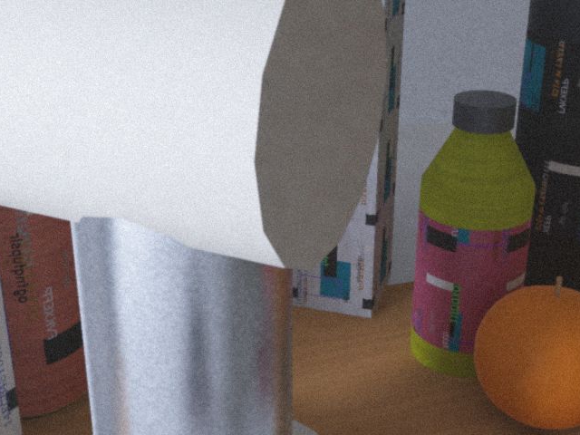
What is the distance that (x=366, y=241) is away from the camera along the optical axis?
20.33 inches

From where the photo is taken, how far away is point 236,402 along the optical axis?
294 millimetres

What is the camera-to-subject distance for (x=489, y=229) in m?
0.45

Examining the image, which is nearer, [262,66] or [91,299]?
[262,66]

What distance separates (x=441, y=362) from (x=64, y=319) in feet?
0.64

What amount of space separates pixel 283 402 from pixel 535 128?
289 mm

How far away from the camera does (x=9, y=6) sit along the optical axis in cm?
25.4

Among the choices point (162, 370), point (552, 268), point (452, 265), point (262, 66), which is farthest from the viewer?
point (552, 268)

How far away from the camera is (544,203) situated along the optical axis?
0.54m

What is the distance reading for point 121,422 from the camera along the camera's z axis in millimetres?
300

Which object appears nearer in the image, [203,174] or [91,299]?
[203,174]

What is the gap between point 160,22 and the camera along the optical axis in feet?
0.77

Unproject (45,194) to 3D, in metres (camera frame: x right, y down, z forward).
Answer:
(-0.073, -0.007, 0.270)

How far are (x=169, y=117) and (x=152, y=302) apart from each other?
0.221 feet

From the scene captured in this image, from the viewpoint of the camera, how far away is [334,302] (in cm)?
53.9

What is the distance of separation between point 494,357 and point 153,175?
236 mm

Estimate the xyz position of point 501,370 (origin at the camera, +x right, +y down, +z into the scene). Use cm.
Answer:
(9.7, 7.0, 42.1)

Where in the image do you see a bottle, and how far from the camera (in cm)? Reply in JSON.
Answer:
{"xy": [469, 231], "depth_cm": 44.7}
